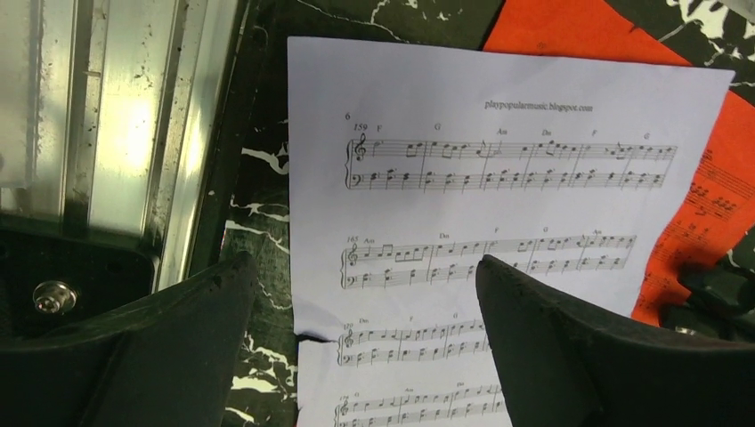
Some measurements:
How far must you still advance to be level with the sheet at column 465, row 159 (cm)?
5.1cm
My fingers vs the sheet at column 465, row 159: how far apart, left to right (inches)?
right by 1.8in
